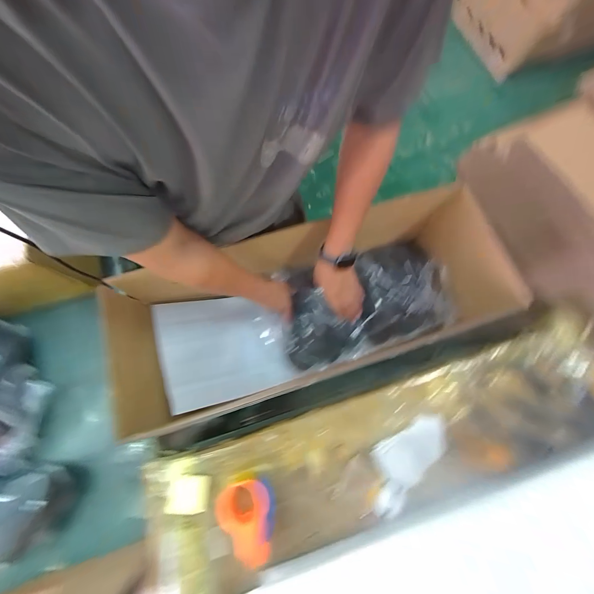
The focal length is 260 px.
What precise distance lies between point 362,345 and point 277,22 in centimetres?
66.9

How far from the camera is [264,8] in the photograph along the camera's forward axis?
0.175m

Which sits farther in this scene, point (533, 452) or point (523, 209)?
point (523, 209)

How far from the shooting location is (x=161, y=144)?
230 millimetres

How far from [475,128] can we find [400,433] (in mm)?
1946

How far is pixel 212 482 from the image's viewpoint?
561mm

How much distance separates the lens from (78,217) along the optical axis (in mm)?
250

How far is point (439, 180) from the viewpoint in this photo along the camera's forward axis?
1.759m

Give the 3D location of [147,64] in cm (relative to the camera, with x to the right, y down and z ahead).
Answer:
(-9.3, -14.5, 16.5)

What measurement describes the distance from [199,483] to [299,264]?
613mm

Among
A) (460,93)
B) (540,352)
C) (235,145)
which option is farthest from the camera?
(460,93)

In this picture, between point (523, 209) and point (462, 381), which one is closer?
point (462, 381)

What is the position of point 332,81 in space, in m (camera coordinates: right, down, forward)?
(0.034, -0.210, 0.258)

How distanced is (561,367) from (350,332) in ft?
1.609

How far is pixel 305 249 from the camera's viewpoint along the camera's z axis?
760mm

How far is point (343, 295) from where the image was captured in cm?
61.7

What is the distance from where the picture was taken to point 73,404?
682mm

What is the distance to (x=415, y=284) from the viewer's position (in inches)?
27.96

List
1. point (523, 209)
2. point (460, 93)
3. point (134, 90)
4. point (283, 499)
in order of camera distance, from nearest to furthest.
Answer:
point (134, 90), point (283, 499), point (523, 209), point (460, 93)

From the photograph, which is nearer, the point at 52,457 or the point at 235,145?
the point at 235,145

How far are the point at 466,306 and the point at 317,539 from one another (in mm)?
632

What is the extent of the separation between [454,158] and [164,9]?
205.4 centimetres

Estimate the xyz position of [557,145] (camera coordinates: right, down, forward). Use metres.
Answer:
(0.670, -0.389, 0.680)
